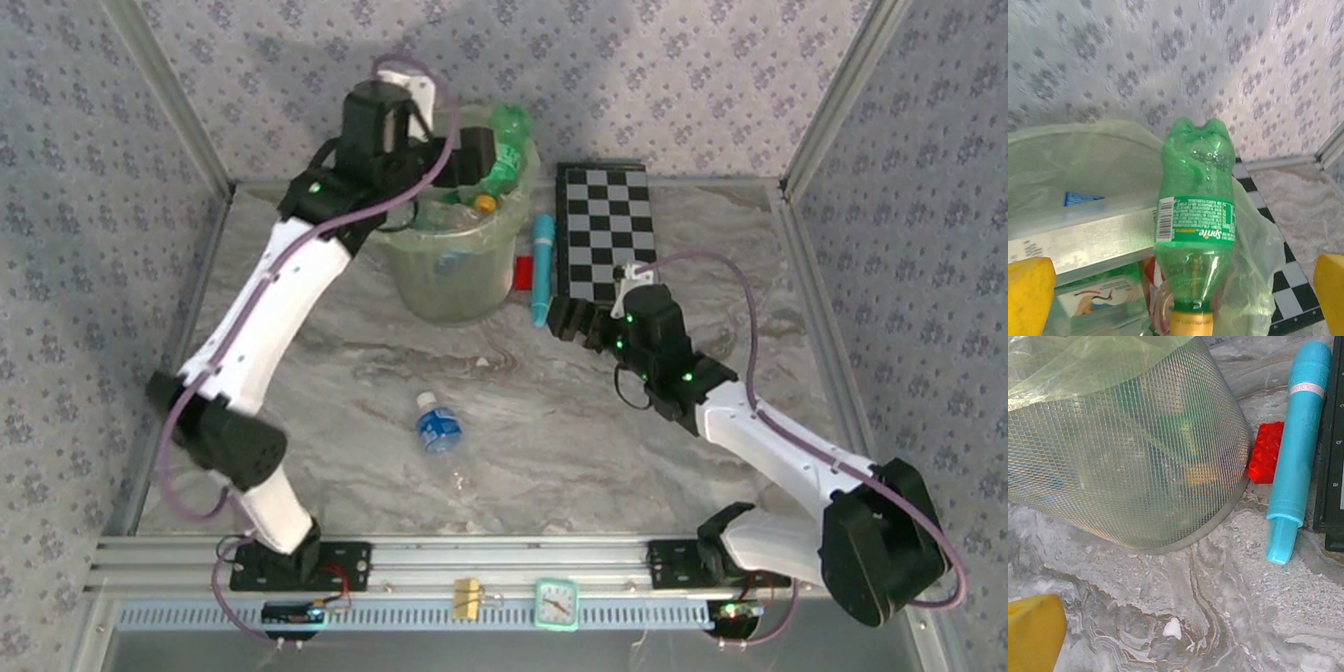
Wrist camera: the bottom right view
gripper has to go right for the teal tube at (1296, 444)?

yes

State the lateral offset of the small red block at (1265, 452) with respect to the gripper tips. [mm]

right by 43 mm

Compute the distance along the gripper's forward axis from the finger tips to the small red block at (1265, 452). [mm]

240 mm

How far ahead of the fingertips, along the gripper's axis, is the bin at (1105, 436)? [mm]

140 mm

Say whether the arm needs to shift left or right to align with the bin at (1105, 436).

left

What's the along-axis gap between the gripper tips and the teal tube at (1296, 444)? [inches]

8.4 in

